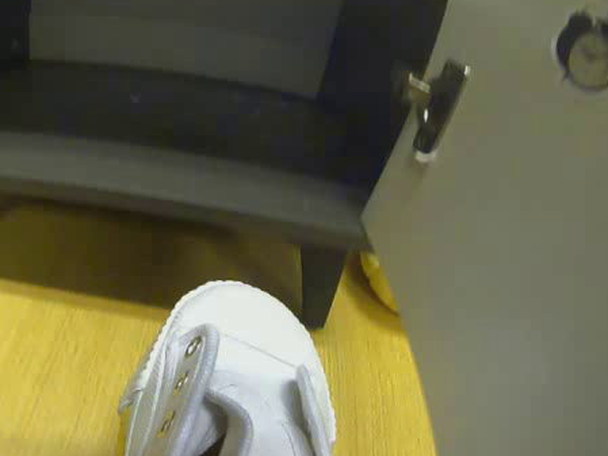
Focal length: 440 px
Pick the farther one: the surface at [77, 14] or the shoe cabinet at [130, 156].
Farther: the surface at [77, 14]
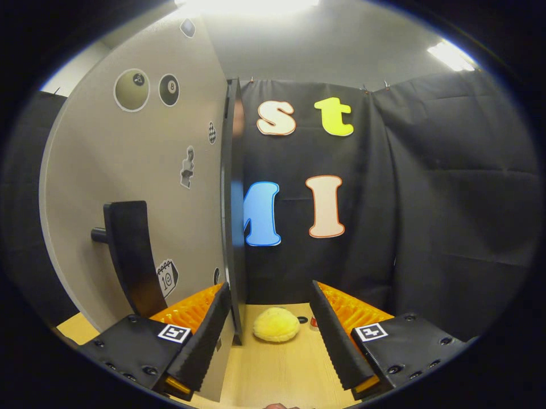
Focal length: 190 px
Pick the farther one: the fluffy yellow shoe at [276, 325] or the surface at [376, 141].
Farther: the surface at [376, 141]
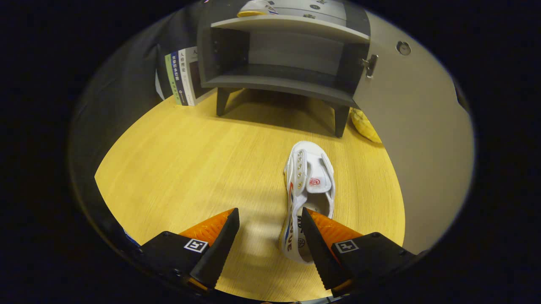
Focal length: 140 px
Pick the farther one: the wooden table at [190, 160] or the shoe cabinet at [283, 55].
Farther: the shoe cabinet
